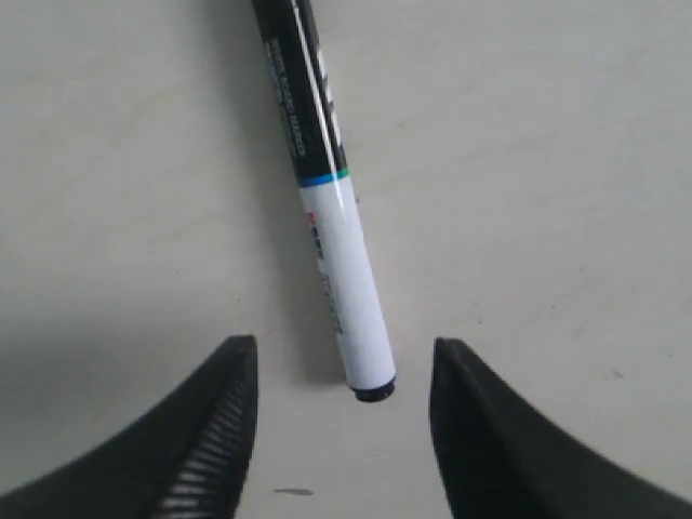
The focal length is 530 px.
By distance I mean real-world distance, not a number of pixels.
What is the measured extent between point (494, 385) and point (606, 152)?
9.0 cm

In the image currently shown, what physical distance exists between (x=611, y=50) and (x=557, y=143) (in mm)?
27

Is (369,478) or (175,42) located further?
(369,478)

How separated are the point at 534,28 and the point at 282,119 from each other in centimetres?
7.2

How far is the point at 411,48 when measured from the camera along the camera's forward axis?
5.78 inches

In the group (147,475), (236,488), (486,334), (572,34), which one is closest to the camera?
(147,475)

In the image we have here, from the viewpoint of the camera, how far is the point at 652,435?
0.575 feet

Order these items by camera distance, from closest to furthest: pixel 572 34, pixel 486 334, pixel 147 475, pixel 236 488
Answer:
pixel 147 475 → pixel 236 488 → pixel 572 34 → pixel 486 334

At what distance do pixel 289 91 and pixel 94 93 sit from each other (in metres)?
0.060

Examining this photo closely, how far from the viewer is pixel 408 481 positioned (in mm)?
184

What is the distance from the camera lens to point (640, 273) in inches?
6.33

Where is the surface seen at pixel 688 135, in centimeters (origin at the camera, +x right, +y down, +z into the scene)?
(9.6, -2.8, 15.0)

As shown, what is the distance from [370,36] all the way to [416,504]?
0.154 metres

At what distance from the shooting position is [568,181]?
15.4 centimetres

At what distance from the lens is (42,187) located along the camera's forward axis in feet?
0.528

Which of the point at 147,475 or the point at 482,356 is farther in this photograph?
the point at 482,356

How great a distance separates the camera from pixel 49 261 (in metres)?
0.167

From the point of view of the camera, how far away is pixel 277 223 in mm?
161

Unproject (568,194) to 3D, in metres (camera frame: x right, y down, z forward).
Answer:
(0.065, -0.012, 0.155)

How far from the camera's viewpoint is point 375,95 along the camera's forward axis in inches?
5.91

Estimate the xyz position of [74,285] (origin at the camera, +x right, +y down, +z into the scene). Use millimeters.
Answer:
(-85, 16, 169)

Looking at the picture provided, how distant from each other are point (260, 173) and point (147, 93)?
0.038 m

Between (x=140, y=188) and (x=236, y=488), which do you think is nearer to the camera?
(x=236, y=488)
